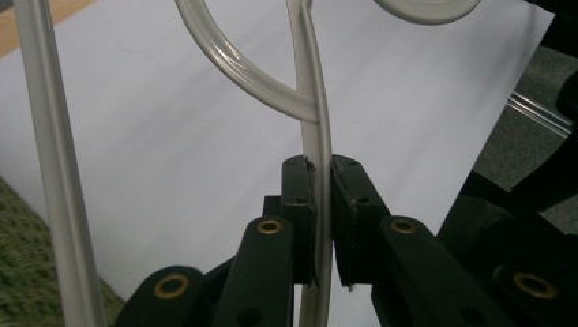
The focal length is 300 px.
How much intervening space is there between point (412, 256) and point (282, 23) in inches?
15.41

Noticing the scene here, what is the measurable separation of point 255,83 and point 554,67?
1709 mm

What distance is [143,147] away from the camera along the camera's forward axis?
0.999ft

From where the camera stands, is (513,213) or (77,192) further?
(513,213)

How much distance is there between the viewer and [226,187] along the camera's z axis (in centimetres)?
29.5

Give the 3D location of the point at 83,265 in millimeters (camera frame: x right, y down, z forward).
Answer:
(-55, 27, 78)

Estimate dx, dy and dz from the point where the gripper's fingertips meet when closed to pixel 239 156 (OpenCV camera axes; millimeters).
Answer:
(-62, -15, 196)

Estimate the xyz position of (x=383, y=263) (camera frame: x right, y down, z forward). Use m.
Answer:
(0.023, 0.024, 0.071)

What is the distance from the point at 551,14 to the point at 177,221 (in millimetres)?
588

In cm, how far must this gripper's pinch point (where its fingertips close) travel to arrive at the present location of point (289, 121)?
22.4

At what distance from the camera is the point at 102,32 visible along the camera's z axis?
0.362m

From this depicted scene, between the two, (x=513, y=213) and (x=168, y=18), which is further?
(x=513, y=213)

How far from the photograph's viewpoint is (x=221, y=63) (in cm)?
9.1

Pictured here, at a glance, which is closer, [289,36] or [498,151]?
[289,36]

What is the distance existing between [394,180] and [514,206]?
328 mm

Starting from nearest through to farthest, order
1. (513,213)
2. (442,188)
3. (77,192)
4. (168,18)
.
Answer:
(77,192)
(442,188)
(168,18)
(513,213)

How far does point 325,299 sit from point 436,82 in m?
0.360

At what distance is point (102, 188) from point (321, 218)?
0.875ft

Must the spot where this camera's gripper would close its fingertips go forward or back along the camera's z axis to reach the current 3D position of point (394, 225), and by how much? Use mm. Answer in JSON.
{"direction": "back", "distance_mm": 41}

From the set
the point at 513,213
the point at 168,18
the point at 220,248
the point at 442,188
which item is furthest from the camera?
the point at 513,213

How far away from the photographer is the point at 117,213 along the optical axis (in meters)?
0.276

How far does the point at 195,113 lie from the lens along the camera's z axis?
1.069 ft

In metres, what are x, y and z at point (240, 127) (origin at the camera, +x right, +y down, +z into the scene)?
(-0.053, -0.039, 0.323)

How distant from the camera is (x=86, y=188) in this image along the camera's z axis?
0.928 ft

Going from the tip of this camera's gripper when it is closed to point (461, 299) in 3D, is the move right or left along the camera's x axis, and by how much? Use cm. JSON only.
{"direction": "right", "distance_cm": 2.0}

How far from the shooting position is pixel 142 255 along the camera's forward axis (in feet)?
0.861

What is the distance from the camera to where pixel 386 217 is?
7.6cm
